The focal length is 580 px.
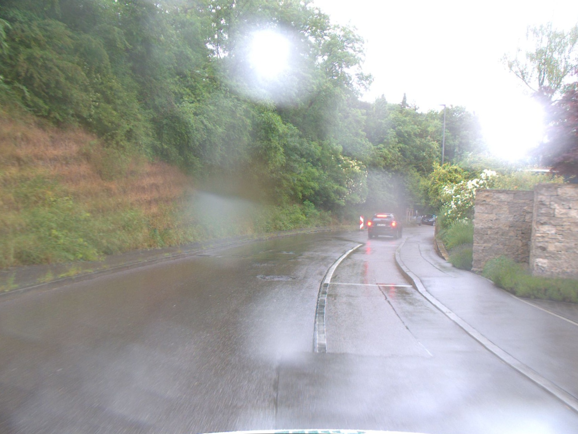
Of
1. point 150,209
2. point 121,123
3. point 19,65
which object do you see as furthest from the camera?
point 150,209

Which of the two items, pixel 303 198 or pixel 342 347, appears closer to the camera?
pixel 342 347

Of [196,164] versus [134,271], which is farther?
[196,164]

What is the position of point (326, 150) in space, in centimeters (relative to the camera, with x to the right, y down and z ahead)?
(331, -565, 5236)

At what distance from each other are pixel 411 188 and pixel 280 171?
29.0 metres

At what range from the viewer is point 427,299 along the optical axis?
10.8 m

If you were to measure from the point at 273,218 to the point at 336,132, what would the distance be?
20.5 metres

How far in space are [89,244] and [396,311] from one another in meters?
9.40

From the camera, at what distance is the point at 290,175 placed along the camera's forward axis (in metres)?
46.5

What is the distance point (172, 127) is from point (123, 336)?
18.5 metres

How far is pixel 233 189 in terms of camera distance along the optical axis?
111 feet

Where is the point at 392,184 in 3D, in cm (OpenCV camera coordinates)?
(1023, -309, 5755)

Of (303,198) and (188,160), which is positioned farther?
(303,198)

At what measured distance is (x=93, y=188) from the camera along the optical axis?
18353 millimetres

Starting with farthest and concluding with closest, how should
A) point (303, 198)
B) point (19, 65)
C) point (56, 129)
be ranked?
point (303, 198)
point (56, 129)
point (19, 65)

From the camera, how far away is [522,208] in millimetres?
14878

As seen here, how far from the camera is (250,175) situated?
3491cm

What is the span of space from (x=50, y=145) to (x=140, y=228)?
393cm

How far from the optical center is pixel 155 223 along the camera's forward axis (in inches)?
869

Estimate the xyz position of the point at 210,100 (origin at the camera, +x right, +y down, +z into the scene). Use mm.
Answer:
(-4335, -6114, 32129)

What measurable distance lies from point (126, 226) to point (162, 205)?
4.34 meters

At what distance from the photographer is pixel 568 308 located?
9.20 meters

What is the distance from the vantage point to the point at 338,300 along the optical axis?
1042cm
